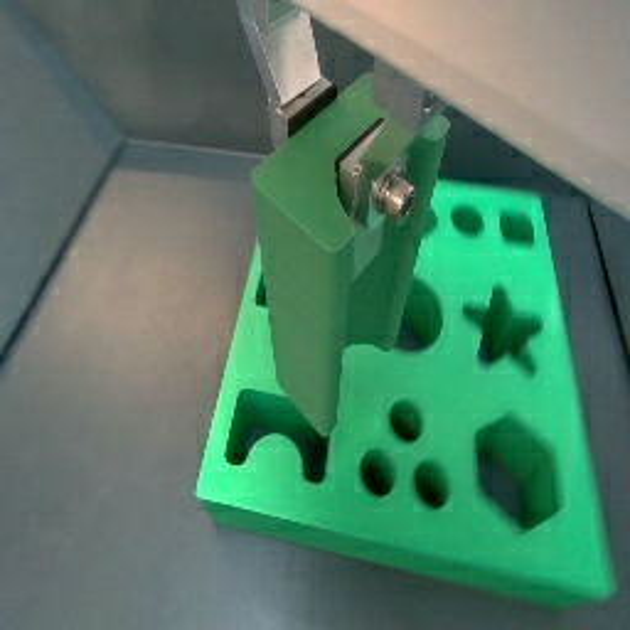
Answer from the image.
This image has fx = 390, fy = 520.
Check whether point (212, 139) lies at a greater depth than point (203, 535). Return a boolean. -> True
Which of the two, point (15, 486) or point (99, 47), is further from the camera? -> Point (99, 47).
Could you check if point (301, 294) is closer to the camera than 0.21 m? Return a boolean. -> True
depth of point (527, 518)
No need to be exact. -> Approximately 0.25 m.
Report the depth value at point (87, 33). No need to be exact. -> Approximately 0.38 m.
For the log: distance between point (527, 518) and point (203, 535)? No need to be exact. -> Approximately 0.21 m.
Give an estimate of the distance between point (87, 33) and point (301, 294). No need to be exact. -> Approximately 0.39 m.
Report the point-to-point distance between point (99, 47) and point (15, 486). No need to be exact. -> Approximately 0.32 m.
